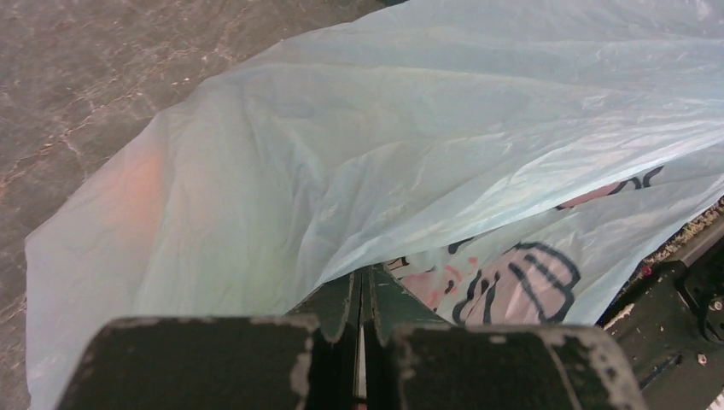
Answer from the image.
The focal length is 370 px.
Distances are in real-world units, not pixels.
### Measure how far the spot at pixel 78,28 and the spot at pixel 508,357 are from each other.
Estimated: 0.426m.

### What's the range from the camera to the spot at pixel 508,357?
0.031m.

### Please compare the spot at pixel 179,38 and the spot at pixel 335,319 and say which is nearer to the camera.
Closer: the spot at pixel 335,319

